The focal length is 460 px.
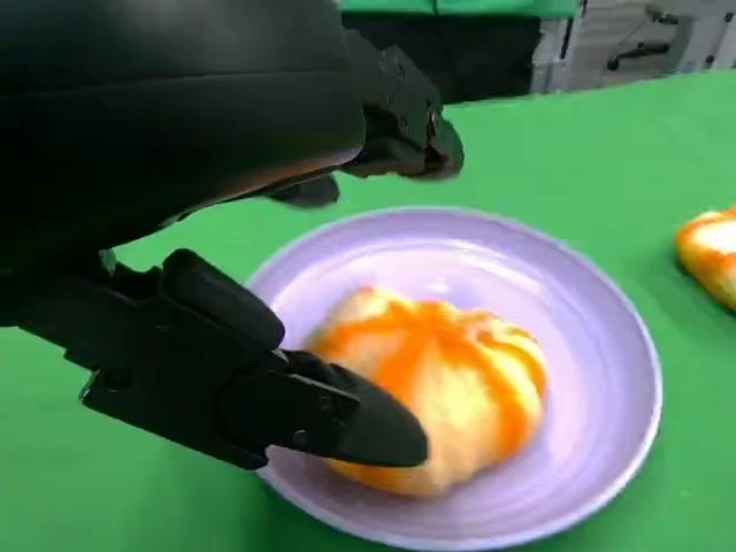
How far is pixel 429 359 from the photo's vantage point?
0.168m

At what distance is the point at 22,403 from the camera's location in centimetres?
21.8

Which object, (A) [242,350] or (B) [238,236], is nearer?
(A) [242,350]

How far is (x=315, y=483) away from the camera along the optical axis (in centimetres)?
16.6

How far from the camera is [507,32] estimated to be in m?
0.768

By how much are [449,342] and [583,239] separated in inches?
7.05

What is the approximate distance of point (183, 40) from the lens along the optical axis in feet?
0.199

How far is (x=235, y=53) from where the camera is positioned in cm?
6.5

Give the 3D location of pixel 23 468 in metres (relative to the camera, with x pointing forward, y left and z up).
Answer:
(0.191, 0.150, -0.082)

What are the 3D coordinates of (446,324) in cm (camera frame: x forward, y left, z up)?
(18.8, -3.0, -2.0)

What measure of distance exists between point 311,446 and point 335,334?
0.082m

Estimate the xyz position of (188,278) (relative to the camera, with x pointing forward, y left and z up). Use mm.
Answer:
(90, 37, 0)

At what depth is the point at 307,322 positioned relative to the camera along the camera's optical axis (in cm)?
24.0

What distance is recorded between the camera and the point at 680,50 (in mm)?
1008

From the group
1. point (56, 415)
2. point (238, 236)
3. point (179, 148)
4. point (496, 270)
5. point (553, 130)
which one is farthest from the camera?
point (553, 130)

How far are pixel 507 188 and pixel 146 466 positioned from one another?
308mm

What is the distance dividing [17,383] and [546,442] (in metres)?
0.257

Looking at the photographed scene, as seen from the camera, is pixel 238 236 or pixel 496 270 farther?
pixel 238 236

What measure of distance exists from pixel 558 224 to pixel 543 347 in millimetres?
126

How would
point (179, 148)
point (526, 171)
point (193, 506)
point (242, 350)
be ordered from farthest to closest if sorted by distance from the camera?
1. point (526, 171)
2. point (193, 506)
3. point (242, 350)
4. point (179, 148)

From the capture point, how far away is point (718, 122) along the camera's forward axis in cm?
45.3

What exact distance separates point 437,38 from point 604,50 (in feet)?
8.946
